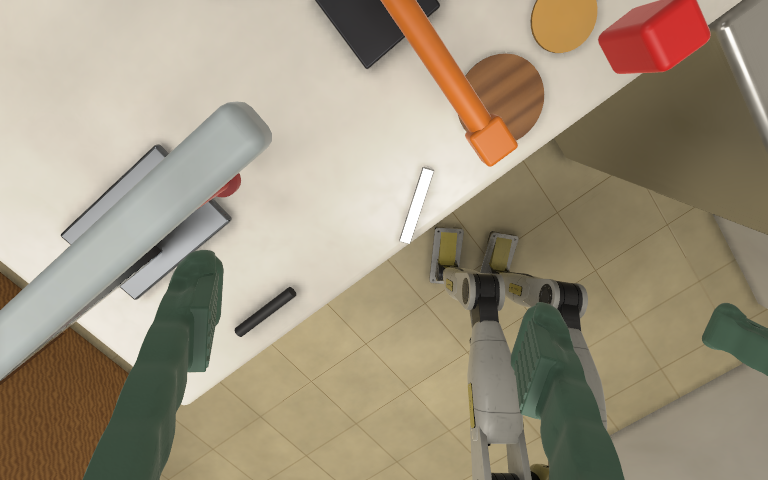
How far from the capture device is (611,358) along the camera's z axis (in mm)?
1720

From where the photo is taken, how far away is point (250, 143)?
0.198 meters

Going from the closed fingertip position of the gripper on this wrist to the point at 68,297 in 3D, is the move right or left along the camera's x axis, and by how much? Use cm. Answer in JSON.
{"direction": "left", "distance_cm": 17.0}

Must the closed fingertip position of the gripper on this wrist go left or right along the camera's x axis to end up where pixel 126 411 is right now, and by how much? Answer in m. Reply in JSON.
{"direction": "left", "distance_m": 0.052}

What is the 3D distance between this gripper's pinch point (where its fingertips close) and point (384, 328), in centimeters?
150.4

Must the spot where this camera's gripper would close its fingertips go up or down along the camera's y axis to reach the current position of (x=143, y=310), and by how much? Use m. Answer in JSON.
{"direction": "down", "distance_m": 0.067}

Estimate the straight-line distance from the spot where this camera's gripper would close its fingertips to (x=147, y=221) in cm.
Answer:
12.9

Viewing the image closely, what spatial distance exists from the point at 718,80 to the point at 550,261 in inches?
41.65

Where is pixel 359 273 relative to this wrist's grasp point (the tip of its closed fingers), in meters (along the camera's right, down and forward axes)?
(-0.028, 0.015, 0.369)

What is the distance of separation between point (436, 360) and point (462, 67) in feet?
4.717

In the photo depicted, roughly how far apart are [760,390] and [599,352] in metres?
0.624

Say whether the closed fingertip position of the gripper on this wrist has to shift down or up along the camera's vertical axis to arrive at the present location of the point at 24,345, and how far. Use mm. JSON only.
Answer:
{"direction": "down", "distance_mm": 31}

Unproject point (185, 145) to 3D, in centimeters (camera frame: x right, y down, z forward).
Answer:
(-9.7, -4.6, 19.8)

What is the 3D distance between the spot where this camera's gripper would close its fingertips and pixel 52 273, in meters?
0.181

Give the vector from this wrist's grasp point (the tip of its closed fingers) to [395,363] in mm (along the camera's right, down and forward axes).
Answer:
(53, 489, 1530)

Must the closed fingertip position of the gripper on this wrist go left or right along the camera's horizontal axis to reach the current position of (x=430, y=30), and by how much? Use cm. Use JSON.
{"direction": "right", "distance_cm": 4.1}

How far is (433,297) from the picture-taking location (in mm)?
1597

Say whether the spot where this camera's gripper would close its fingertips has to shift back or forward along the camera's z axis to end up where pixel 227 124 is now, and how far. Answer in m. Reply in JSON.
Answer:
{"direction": "forward", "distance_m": 0.019}

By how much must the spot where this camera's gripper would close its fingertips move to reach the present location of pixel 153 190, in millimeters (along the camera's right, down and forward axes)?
(-112, -55, 30)

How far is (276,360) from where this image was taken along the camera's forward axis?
5.531 feet
